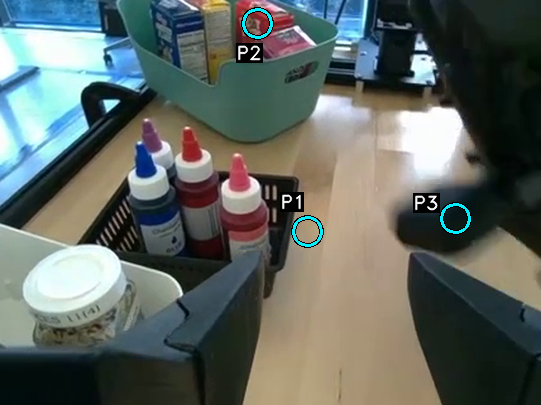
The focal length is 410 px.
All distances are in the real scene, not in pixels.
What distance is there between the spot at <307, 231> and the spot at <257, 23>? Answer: 12.0 inches
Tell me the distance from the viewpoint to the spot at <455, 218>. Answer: 8.0 inches
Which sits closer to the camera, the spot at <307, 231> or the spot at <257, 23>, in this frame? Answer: the spot at <307, 231>
